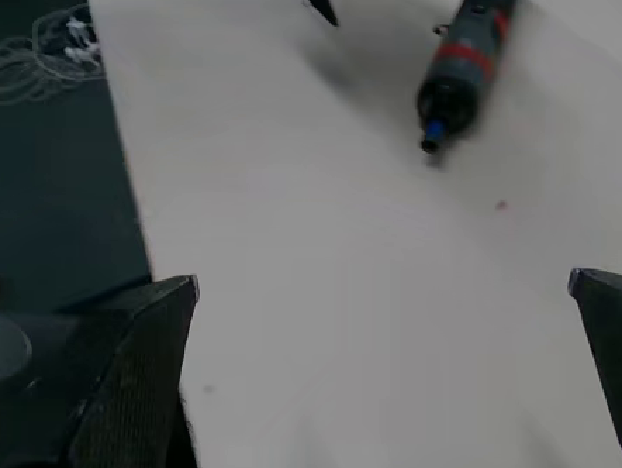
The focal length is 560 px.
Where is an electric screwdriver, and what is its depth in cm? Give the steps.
Pixel: (463, 68)
Edge pixels: (444, 40), (495, 63)
Size in the image = √((495 - 444)² + (63 - 40)²) = 56 px
Actual size ≈ 2.9 cm
Distance = focal length × actual size / size in the image = 560 × 2.9 / 56 = 29.0 cm
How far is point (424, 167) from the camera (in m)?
0.273
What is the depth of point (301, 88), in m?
0.312
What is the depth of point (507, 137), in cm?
28.1
